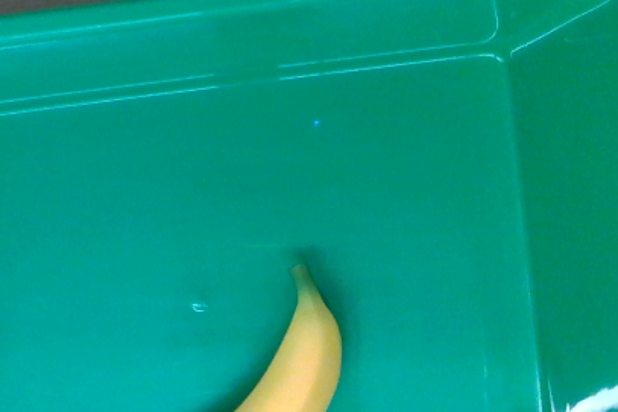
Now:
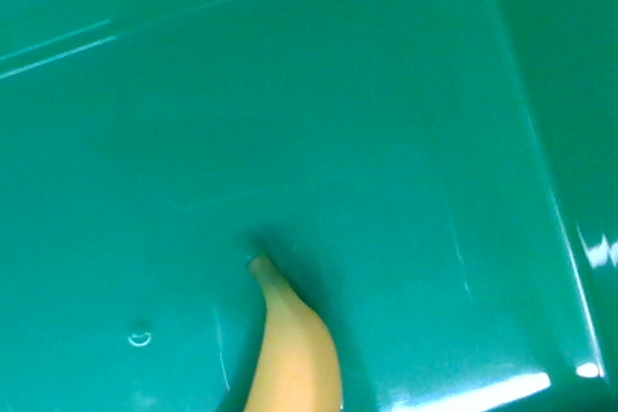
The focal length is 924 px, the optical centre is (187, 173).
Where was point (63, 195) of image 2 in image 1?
[168, 189]
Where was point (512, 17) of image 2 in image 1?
[521, 132]
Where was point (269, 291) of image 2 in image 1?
[302, 290]
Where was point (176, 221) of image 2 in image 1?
[245, 226]
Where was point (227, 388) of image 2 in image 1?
[255, 356]
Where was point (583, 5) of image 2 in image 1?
[565, 133]
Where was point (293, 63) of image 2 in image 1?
[355, 131]
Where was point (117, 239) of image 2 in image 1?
[199, 229]
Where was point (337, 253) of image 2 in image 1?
[358, 276]
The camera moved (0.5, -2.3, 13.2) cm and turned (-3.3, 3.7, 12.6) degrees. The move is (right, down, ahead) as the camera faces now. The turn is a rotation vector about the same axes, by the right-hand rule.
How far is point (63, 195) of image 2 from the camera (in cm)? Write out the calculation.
Match in image 1: (168, 189)
Lens distortion: small
Corrected for the turn = (168, 189) rotated by (3.3, -3.7, -12.6) degrees = (107, 146)
Disparity in y = 146 - 195 = -49 px
Pixels from centre = 146 - 173 = -27 px
Depth = (focal length × move down - pixels from centre × move ahead) / disparity = (924 × (-2.3) - (-27) × 13.2) / (-49) = (-2125.2 - (-356.4)) / (-49) = -1768.8 / (-49) = 36.1 cm
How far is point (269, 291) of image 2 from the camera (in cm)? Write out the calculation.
Match in image 1: (302, 290)
Lens distortion: small
Corrected for the turn = (302, 290) rotated by (3.3, -3.7, -12.6) degrees = (259, 215)
Disparity in y = 215 - 291 = -76 px
Pixels from centre = 215 - 173 = 42 px
Depth = (focal length × move down - pixels from centre × move ahead) / disparity = (924 × (-2.3) - 42 × 13.2) / (-76) = (-2125.2 - 554.4) / (-76) = -2679.6 / (-76) = 35.3 cm
